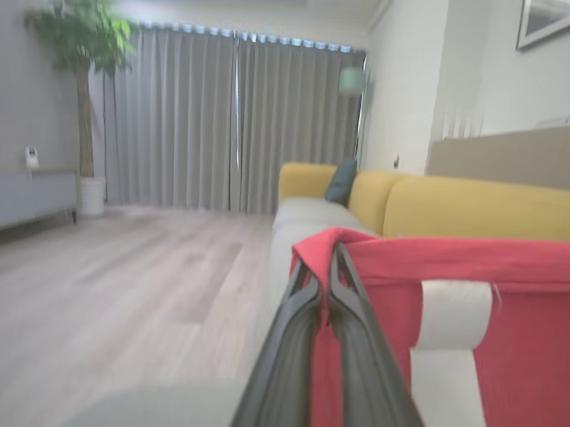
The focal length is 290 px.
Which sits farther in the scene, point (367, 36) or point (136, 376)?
point (367, 36)

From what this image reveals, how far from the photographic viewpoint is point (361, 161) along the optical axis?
129.63 inches

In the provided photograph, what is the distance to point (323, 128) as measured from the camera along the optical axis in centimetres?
358.4

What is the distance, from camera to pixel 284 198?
2.847m

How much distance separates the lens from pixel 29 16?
96.18 inches

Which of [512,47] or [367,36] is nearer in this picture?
[512,47]

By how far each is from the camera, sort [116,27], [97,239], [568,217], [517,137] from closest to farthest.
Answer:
[568,217]
[517,137]
[97,239]
[116,27]

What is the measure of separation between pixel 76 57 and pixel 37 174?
122.5cm

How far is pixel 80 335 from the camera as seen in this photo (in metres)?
1.120

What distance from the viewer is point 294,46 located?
135.42 inches

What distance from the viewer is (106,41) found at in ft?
9.080

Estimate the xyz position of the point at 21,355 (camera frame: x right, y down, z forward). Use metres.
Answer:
(-0.867, 0.468, 0.994)

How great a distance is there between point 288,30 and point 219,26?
0.763 metres

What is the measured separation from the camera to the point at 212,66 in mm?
3458

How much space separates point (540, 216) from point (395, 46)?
2.468 meters

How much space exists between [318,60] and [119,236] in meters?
2.820

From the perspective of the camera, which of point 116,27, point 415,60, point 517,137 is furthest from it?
point 116,27

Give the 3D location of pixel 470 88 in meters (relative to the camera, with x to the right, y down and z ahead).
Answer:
(1.146, -0.786, 1.681)

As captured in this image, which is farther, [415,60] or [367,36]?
[367,36]

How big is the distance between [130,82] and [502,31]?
11.659ft

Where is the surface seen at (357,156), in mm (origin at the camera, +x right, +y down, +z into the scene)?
(902, -713, 3553)

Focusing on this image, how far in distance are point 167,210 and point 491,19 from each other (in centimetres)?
340.2

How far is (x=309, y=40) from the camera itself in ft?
11.166
